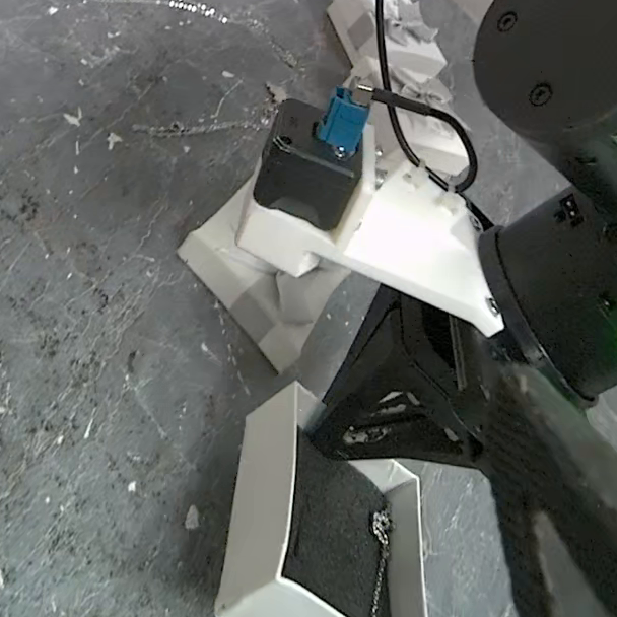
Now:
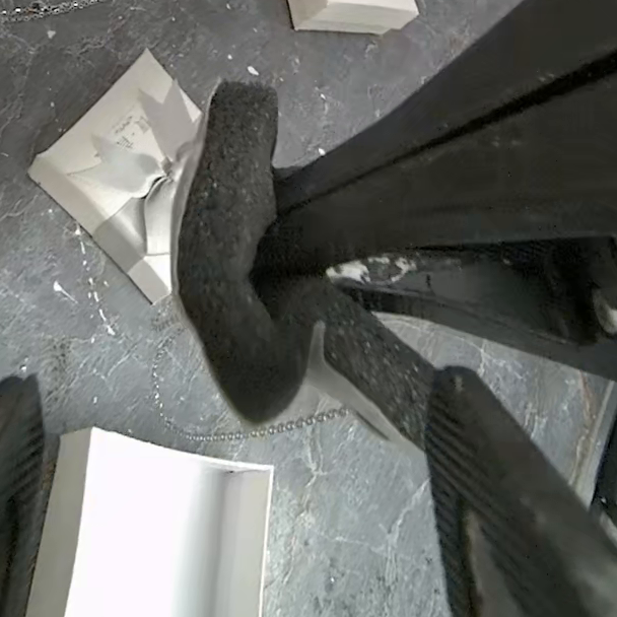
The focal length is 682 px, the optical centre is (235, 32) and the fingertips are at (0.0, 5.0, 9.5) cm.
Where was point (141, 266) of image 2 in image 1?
[273, 335]
